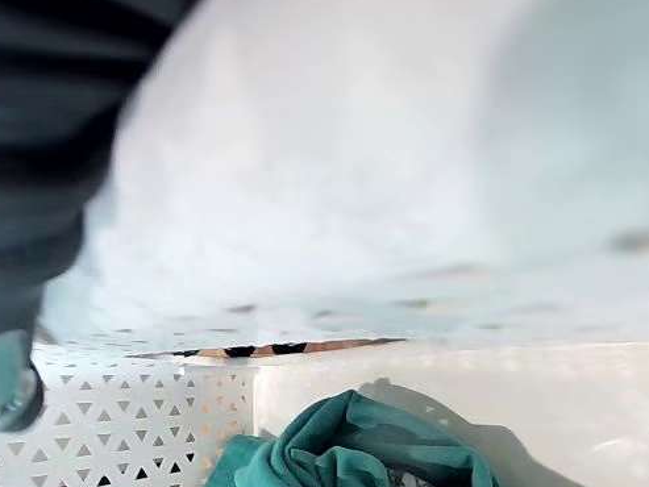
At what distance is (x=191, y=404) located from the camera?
24.4cm

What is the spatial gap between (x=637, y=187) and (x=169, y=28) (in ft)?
0.165

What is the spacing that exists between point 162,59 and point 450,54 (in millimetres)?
31

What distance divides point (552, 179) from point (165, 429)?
0.252 m

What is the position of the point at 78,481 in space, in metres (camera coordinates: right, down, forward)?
(-0.129, 0.125, 0.187)

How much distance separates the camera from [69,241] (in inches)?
2.33

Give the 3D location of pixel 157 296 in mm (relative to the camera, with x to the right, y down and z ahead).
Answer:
(-33, 11, 76)

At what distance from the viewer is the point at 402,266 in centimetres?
5.6

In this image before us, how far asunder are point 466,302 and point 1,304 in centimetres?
7.4

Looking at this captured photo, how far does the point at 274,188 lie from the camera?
0.167 feet

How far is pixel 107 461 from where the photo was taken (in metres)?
0.200

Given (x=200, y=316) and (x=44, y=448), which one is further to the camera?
(x=44, y=448)

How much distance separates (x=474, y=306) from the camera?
0.064m

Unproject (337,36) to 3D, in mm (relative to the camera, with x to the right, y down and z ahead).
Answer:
(1, -19, 39)

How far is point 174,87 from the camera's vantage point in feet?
0.156

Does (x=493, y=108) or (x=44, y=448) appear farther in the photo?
(x=44, y=448)

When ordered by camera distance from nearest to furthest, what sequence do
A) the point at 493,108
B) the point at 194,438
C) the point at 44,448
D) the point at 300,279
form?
the point at 493,108 < the point at 300,279 < the point at 44,448 < the point at 194,438

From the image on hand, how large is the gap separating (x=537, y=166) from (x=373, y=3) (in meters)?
0.021

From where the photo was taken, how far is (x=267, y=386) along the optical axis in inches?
10.94

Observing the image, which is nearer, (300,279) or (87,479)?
(300,279)

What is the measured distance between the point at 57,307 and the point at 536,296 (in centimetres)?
9.5

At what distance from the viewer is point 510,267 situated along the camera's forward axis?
0.053 m

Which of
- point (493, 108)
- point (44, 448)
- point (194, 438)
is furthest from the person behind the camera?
point (194, 438)
